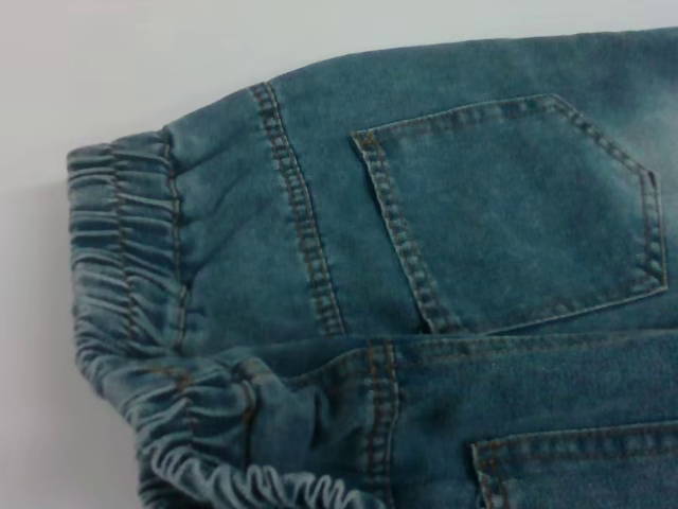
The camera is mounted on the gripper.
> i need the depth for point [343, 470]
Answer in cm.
Point [343, 470] sits about 22.9 cm away.
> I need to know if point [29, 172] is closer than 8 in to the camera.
No.
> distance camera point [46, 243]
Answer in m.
0.269 m or so.
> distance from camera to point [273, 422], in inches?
I'd estimate 8.9 in.
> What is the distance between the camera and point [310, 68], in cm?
It's about 31.4 cm away.
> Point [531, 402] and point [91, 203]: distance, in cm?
18.7 cm or so.
